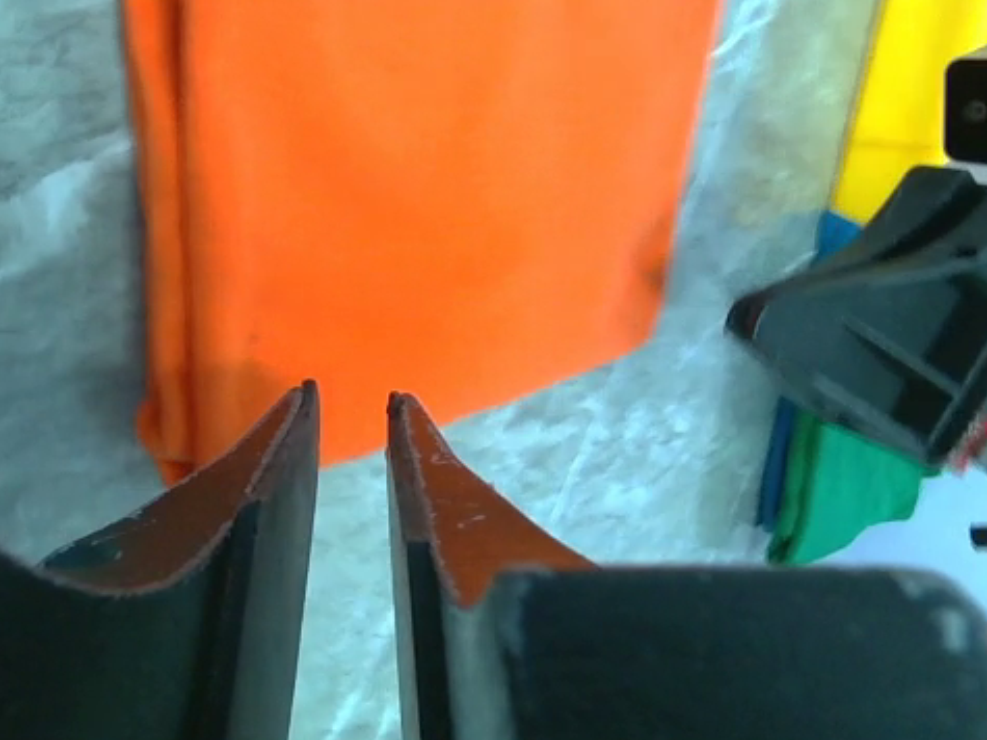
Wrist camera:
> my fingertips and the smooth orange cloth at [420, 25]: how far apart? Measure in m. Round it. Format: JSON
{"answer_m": 0.11}
